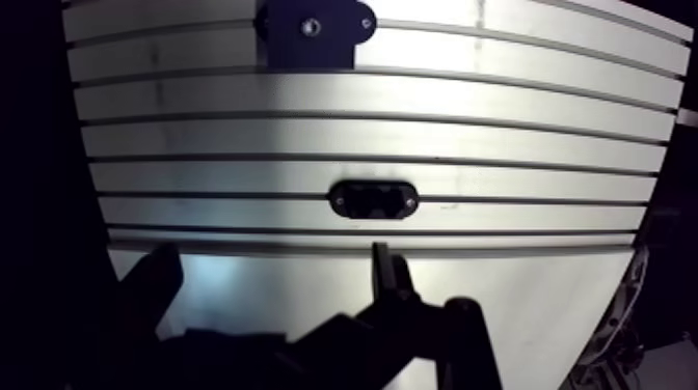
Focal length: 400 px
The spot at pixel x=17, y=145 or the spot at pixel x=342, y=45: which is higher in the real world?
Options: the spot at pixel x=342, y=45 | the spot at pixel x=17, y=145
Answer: the spot at pixel x=342, y=45
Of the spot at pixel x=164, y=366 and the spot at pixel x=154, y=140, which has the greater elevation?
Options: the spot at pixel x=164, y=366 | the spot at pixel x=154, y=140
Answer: the spot at pixel x=164, y=366
